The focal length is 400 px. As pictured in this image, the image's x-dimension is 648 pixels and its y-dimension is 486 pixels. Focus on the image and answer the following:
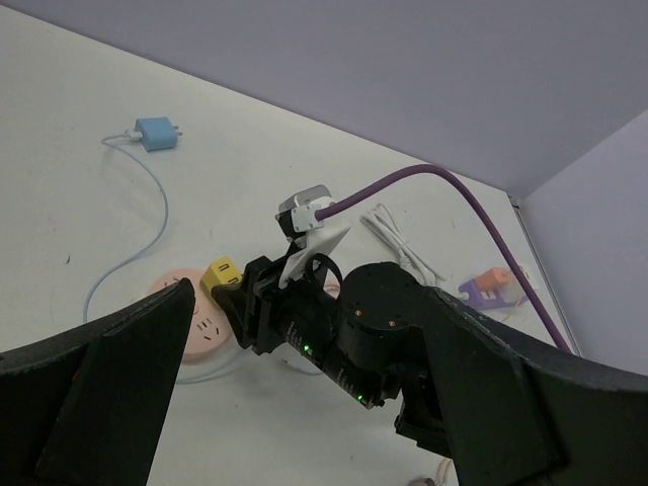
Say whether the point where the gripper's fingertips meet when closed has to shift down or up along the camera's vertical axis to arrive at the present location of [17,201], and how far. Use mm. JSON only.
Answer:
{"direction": "up", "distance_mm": 66}

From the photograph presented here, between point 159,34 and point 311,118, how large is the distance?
0.965ft

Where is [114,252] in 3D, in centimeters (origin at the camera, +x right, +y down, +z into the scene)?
(-24.0, 0.8, 45.5)

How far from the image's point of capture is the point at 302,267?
13.00 inches

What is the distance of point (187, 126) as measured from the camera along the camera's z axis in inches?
24.05

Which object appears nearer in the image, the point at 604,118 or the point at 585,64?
the point at 585,64

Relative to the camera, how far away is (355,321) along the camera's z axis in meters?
0.248

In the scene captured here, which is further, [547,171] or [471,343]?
[547,171]

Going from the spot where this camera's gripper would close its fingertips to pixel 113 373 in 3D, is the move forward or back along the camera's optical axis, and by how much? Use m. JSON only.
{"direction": "back", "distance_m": 0.056}

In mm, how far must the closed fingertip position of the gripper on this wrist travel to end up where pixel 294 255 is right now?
171

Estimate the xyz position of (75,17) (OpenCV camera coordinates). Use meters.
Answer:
(-0.370, -0.341, 0.586)

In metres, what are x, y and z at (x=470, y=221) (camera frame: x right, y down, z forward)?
(0.319, -0.052, 0.853)

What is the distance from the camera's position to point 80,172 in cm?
48.6

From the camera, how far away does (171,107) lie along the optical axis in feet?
2.014

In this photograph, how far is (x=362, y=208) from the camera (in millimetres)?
705

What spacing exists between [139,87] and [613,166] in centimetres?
95.6

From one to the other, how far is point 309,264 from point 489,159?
73.4 centimetres

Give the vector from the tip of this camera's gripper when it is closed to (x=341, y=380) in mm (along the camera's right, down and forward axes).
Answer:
(21, 89, 163)

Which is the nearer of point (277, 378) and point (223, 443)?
point (223, 443)

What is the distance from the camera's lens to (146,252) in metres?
0.473

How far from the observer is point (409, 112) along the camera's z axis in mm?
780

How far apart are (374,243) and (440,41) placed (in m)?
0.357

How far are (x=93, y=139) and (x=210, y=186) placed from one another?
16.0 centimetres

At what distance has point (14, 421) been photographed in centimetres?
6.4

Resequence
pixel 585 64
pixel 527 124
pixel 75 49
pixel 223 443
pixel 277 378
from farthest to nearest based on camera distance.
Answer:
pixel 527 124 > pixel 585 64 > pixel 75 49 > pixel 277 378 > pixel 223 443

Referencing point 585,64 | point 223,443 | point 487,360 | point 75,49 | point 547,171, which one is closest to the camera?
point 487,360

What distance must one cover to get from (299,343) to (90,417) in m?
0.256
